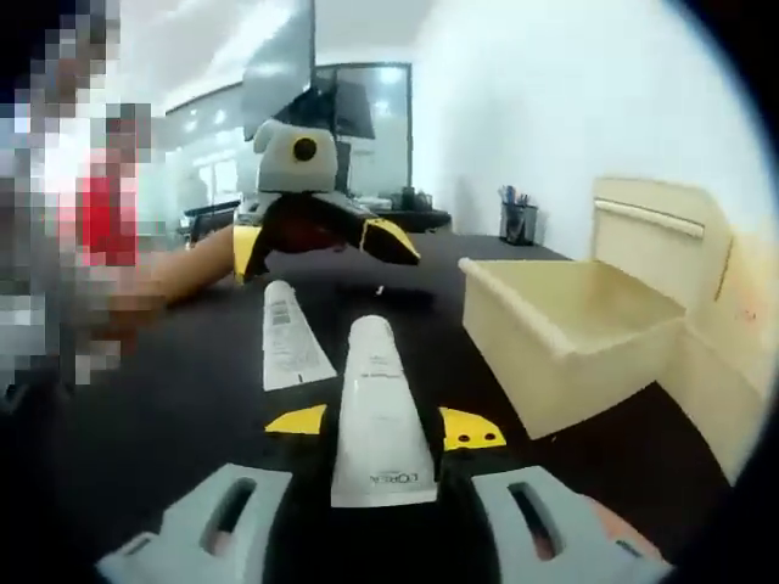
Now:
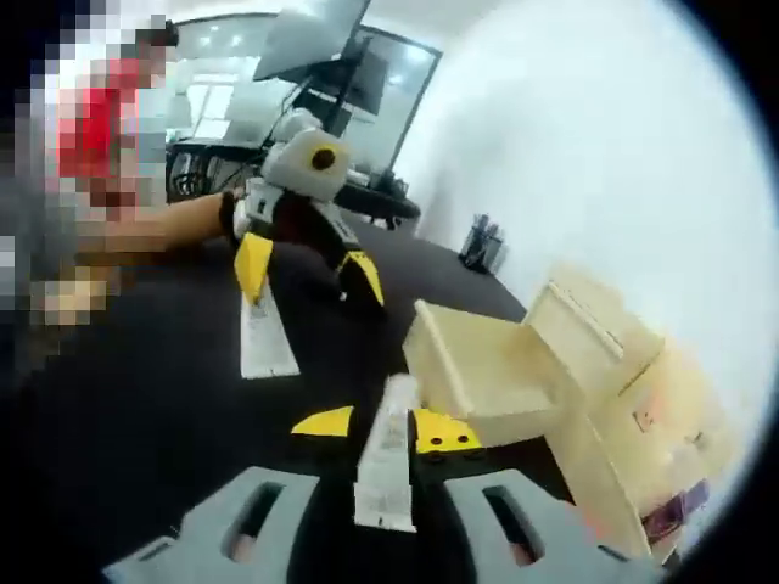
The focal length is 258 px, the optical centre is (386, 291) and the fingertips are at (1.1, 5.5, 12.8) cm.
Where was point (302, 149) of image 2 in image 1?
[280, 148]
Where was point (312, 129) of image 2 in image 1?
[286, 125]
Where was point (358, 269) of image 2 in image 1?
[380, 231]
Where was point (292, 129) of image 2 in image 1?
[266, 135]
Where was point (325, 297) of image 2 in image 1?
[362, 297]
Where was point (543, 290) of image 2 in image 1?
[594, 215]
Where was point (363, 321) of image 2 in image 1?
[409, 311]
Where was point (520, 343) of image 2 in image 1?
[593, 276]
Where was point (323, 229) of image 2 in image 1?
[332, 213]
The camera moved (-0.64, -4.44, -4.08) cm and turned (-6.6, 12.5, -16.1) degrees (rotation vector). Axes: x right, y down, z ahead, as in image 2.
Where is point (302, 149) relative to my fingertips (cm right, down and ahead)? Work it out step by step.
In image 1: (280, 148)
Lens distortion: too large to triangulate
Estimated depth ≈ 18.6 cm
Right of the camera ≈ -7.1 cm
Down from the camera ≈ -12.0 cm
From the fingertips = (right, down, depth) - fingertips = (-7.1, -12.0, 18.6) - (1.1, 5.5, 12.8) = (-8.2, -17.5, 5.8) cm
Would closing now pinch that exact spot? no
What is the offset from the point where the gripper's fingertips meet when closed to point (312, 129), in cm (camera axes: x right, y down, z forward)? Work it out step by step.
In image 1: (286, 125)
Lens distortion: too large to triangulate
Estimated depth ≈ 18.0 cm
Right of the camera ≈ -6.3 cm
Down from the camera ≈ -13.6 cm
From the fingertips = (right, down, depth) - fingertips = (-6.3, -13.6, 18.0) - (1.1, 5.5, 12.8) = (-7.4, -19.1, 5.2) cm
Would closing now pinch that exact spot? no
